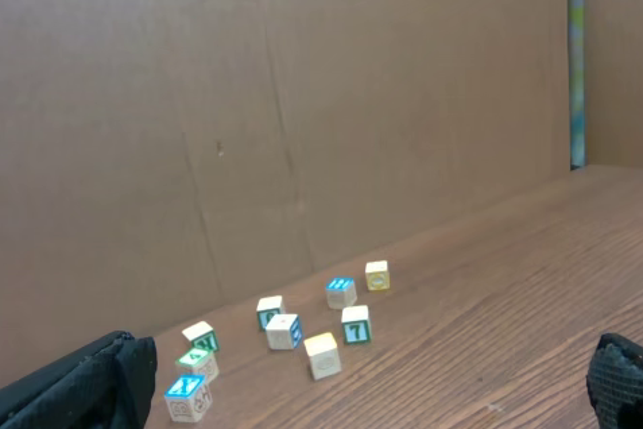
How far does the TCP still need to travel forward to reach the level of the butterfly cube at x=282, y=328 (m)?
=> 0.321
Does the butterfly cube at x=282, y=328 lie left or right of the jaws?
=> left
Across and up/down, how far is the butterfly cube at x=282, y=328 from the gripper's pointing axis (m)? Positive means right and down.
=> [-0.084, 0.281]
